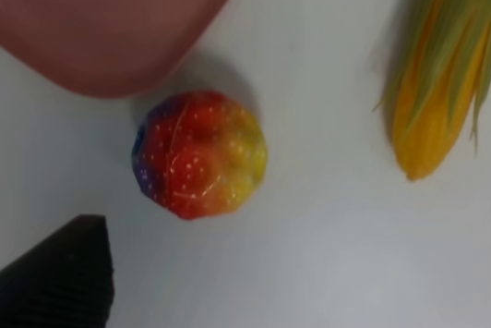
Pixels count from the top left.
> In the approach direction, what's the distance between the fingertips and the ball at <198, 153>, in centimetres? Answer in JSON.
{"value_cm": 13.0}
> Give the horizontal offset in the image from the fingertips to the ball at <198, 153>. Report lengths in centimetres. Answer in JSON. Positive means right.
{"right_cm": -4.7}
